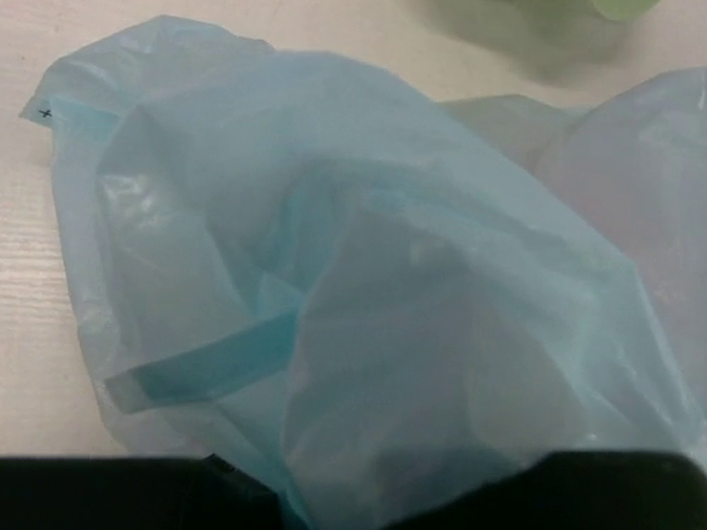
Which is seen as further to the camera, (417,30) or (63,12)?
(417,30)

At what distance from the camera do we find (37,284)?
204 millimetres

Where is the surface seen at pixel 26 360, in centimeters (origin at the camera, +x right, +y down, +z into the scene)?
(-11.5, 3.4, 19.8)

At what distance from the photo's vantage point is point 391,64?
282mm

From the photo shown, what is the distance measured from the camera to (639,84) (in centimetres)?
35.7

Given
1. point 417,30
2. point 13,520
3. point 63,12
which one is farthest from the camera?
point 417,30

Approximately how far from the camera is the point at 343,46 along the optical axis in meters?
0.272

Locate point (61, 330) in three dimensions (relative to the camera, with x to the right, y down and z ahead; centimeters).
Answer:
(-10.6, 2.4, 20.5)

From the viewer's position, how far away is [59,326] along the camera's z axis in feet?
0.671

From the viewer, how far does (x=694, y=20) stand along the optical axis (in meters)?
0.404

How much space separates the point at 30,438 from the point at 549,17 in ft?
1.124

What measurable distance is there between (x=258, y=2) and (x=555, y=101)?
0.175 meters

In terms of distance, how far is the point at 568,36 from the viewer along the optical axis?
34.2 cm

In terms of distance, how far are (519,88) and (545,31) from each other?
0.048 metres

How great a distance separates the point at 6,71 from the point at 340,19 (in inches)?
5.69

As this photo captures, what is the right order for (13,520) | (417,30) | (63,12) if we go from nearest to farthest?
(13,520) → (63,12) → (417,30)

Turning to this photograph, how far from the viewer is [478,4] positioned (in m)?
0.314

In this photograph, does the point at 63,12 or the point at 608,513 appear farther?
the point at 63,12

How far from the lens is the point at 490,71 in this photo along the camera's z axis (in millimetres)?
309

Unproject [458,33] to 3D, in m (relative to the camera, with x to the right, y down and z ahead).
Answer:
(0.057, -0.125, 0.305)

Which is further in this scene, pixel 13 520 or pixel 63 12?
pixel 63 12
